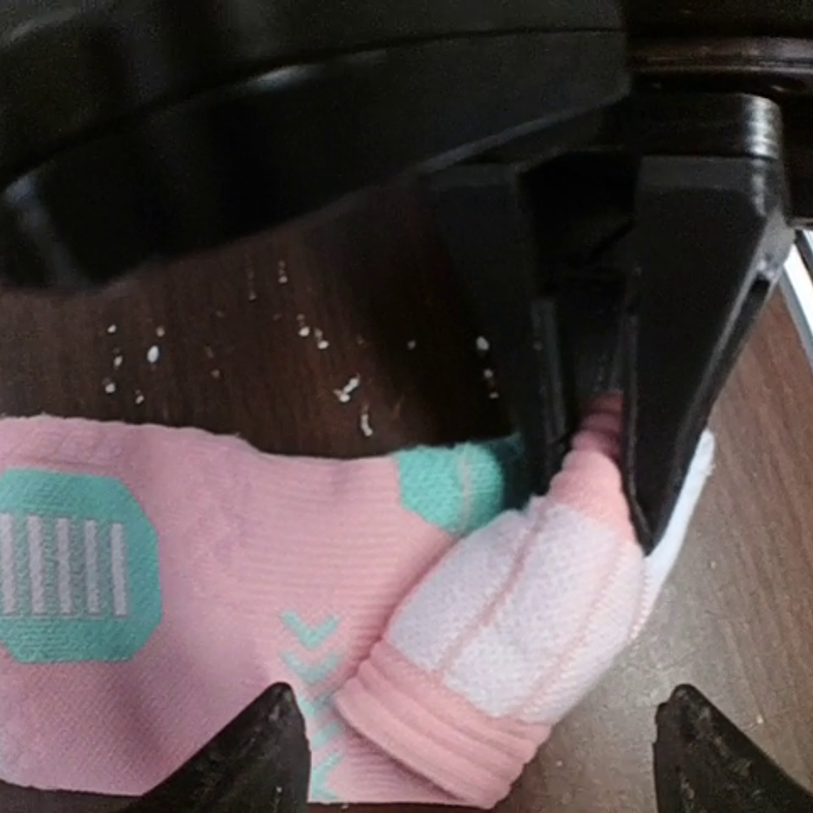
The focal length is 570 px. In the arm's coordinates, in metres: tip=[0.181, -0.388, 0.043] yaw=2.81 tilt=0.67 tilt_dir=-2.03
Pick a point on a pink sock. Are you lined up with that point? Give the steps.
Pink sock: pixel (175, 561)
Spot straight below the gripper: (475, 702)
Offset right in the picture ≈ -0.071 m
Offset up in the picture ≈ 0.025 m
Picture right, in the arm's axes = (cos(yaw), sin(yaw)) = (cos(2.81), sin(2.81)) = (-0.946, 0.326)
Picture up, in the arm's axes = (-sin(yaw), cos(yaw)) = (-0.326, -0.946)
Move = offset right · picture right + offset up · picture up = -0.071 · (-0.946, 0.326) + 0.025 · (-0.326, -0.946) = (0.059, -0.047) m
New position = tip + move = (0.181, -0.388) + (0.059, -0.047) = (0.240, -0.435) m
Length of the move = √(0.059² + (-0.047)²) = 0.075 m
Lined up (within 0.02 m)? 0.075 ≥ 0.02, so no
